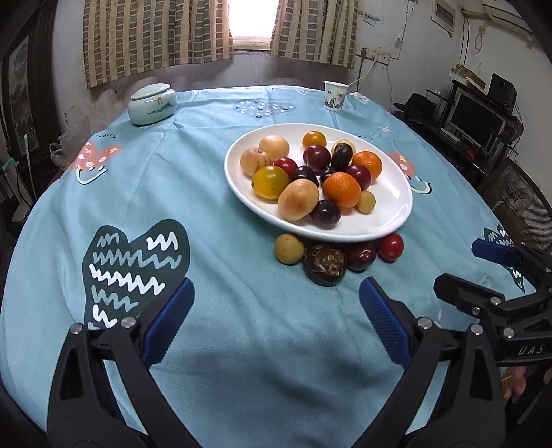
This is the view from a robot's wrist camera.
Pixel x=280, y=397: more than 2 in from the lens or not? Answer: yes
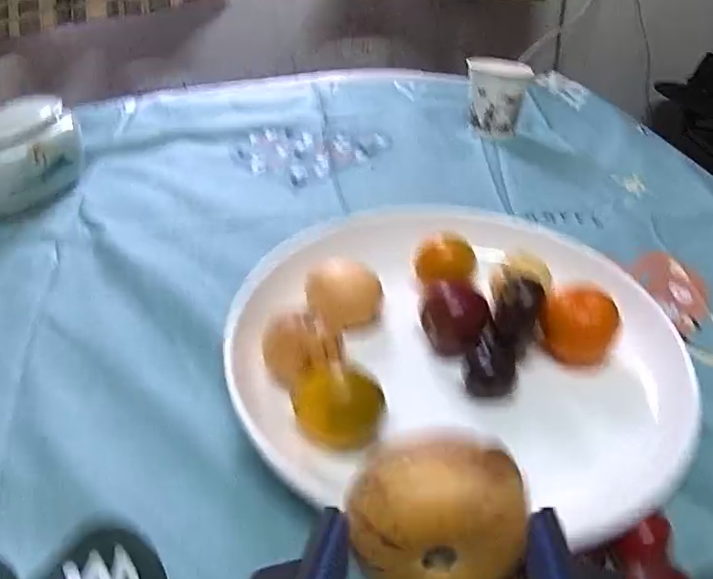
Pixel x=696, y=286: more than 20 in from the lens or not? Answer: no
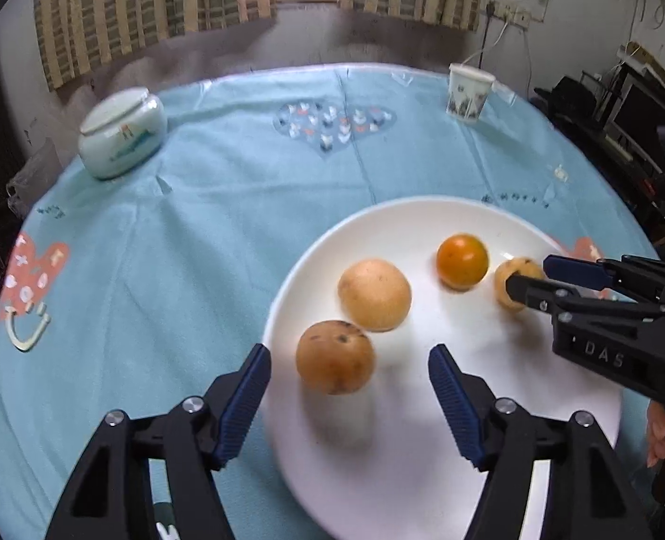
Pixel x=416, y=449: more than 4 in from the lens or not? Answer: yes
